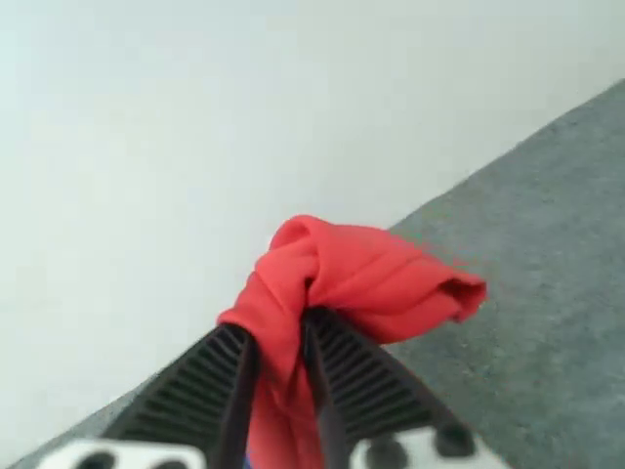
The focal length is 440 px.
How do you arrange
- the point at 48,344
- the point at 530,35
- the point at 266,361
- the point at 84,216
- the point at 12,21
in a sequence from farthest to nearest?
1. the point at 530,35
2. the point at 48,344
3. the point at 84,216
4. the point at 12,21
5. the point at 266,361

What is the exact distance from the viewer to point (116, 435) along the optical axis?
0.263 ft

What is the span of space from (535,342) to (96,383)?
19.70 inches

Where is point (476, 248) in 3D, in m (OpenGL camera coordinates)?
(0.201, -0.016, -0.538)

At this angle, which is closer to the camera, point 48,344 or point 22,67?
point 22,67

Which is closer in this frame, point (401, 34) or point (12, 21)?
point (12, 21)

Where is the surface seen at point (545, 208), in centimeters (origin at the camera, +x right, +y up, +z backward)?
(28.9, 3.3, -54.5)

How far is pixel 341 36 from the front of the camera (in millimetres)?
476

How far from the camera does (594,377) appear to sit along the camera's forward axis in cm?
39.0

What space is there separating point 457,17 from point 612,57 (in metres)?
0.295

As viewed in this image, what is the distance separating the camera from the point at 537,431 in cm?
37.6

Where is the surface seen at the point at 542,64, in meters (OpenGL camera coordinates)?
(0.310, 0.229, -0.593)

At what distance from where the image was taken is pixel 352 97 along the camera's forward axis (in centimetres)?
51.2

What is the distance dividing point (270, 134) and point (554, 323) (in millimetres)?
354

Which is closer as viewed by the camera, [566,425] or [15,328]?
[566,425]

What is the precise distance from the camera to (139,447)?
0.074 metres

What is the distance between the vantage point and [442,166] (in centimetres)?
61.0

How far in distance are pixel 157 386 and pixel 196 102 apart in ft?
1.304

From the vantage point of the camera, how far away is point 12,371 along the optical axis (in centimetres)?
48.9

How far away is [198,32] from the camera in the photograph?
1.366 feet

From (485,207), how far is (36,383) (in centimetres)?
58.8

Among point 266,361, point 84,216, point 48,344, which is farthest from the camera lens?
point 48,344

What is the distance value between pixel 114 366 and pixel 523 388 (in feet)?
1.502
